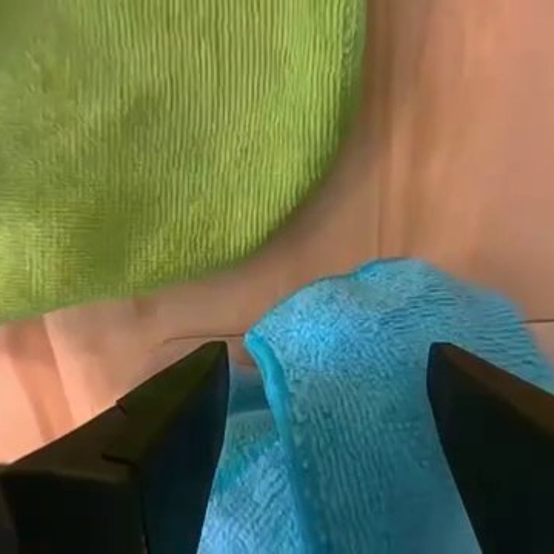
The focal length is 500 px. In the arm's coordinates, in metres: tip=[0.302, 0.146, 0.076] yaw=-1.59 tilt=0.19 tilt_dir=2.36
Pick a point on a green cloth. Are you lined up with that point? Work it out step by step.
Green cloth: at (62, 148)
Spot straight below the gripper: (341, 304)
Gap right in the image ≈ -0.090 m
Gap up in the image ≈ 0.032 m
Image right, in the arm's axes = (cos(yaw), sin(yaw)) = (cos(-1.59), sin(-1.59)) = (-0.019, -1.000)
Image up, in the arm's axes = (-sin(yaw), cos(yaw)) = (1.000, -0.019)
Move = gap right × image right + gap up × image up = -0.090 × (-0.019, -1.000) + 0.032 × (1.000, -0.019) = (0.034, 0.089) m
Goal = tip + move = (0.302, 0.146) + (0.034, 0.089) = (0.336, 0.235) m
Length of the move = √(0.034² + 0.089²) = 0.095 m
Lined up (within 0.02 m)? 0.095 ≥ 0.02, so no
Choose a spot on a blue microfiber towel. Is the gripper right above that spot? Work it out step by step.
Blue microfiber towel: at (336, 482)
Spot straight below the gripper: (341, 304)
Gap right in the image ≈ 0.001 m
Gap up in the image ≈ -0.026 m
Image right, in the arm's axes = (cos(yaw), sin(yaw)) = (cos(-1.59), sin(-1.59)) = (-0.019, -1.000)
Image up, in the arm's axes = (-sin(yaw), cos(yaw)) = (1.000, -0.019)
Move = gap right × image right + gap up × image up = 0.001 × (-0.019, -1.000) + (-0.026) × (1.000, -0.019) = (-0.026, -0.001) m
Goal = tip + move = (0.302, 0.146) + (-0.026, -0.001) = (0.276, 0.145) m
Length of the move = √((-0.026)² + (-0.001)²) = 0.026 m
Lined up (within 0.02 m)? 0.026 ≥ 0.02, so no
